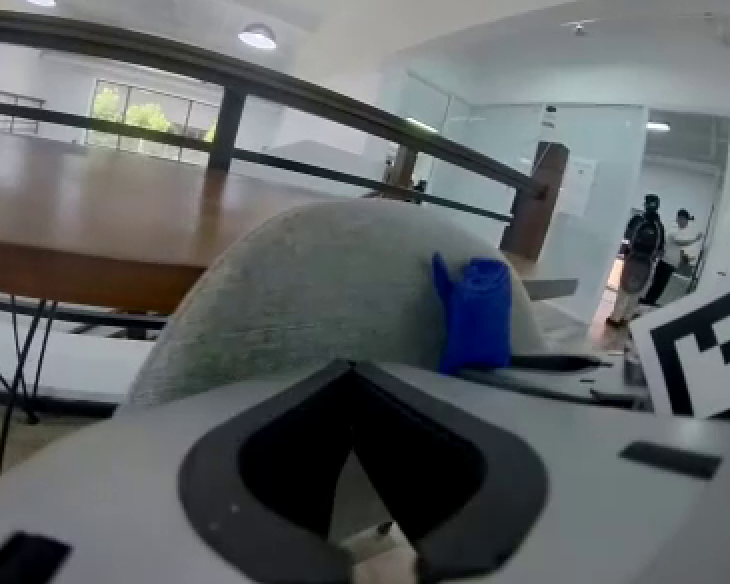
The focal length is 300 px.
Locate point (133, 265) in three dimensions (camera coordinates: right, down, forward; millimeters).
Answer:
(-114, -8, 126)

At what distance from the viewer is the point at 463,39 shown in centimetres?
191.8

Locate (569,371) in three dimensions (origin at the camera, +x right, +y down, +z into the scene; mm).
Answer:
(145, 62, 202)

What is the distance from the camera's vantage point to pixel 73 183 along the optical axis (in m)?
0.208

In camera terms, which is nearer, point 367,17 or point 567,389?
point 567,389

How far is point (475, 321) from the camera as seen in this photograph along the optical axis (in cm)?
20.3

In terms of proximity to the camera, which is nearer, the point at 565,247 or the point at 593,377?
the point at 593,377

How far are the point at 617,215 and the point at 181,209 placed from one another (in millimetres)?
3761

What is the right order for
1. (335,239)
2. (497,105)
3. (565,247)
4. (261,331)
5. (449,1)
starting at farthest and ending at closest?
(497,105) > (565,247) > (449,1) > (335,239) > (261,331)

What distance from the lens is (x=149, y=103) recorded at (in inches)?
187.16

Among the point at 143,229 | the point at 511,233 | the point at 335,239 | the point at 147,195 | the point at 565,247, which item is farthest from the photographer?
the point at 565,247

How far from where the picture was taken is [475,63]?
11.617ft

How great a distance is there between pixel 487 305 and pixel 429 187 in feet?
15.897

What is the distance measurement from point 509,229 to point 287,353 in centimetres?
161.1

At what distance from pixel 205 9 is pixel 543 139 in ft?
19.083

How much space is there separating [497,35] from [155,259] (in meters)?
2.787

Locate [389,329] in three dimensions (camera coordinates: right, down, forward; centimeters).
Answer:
(1.3, 2.0, 16.8)

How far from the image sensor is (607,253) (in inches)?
109.41

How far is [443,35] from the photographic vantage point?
6.302 feet

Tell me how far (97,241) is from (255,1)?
228.96 inches

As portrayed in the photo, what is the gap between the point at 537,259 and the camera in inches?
65.45

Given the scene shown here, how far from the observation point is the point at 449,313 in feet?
0.657
